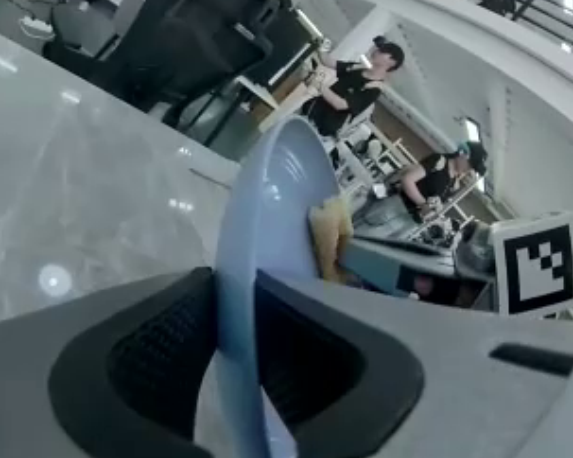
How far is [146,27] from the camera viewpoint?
516 millimetres

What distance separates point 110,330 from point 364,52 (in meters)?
3.834

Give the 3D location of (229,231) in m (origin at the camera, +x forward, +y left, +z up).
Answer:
(0.111, 0.022, -0.002)

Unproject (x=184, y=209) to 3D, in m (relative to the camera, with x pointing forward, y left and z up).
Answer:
(0.483, 0.177, 0.029)

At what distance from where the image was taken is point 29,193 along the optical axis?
256 millimetres

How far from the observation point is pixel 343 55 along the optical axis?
305.0 cm

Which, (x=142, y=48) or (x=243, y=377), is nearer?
(x=243, y=377)

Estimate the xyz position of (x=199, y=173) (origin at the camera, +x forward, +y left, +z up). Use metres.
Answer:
(0.586, 0.186, 0.114)

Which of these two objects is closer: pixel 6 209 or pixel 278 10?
pixel 6 209

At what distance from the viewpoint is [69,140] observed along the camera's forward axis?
33.5 centimetres

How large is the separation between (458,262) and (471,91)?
4.430 metres

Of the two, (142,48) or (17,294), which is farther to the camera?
(142,48)

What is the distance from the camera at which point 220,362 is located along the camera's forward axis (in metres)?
0.116

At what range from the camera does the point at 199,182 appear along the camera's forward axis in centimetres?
56.8

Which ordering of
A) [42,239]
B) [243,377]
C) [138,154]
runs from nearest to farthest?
[243,377] < [42,239] < [138,154]

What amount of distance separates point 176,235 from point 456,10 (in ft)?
11.281

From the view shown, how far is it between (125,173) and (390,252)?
394 millimetres

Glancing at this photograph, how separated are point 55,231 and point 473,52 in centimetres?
337.1

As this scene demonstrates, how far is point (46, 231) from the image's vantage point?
260 mm

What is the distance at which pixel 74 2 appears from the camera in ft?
5.265

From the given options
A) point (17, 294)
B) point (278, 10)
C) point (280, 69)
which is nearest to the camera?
point (17, 294)

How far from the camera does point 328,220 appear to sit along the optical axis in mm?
246

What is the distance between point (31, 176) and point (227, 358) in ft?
1.114
